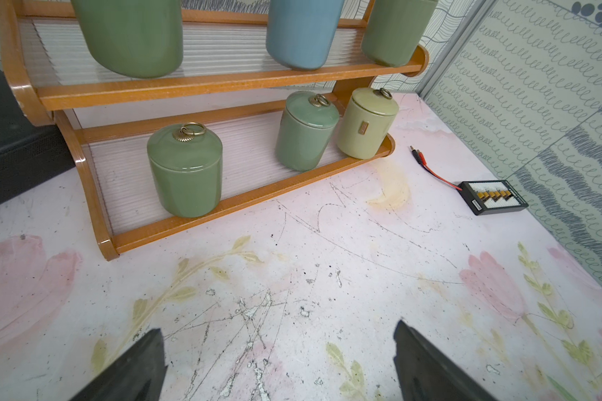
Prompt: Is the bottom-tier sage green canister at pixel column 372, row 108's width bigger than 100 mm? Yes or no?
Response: No

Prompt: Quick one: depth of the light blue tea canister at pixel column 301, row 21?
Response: 233 mm

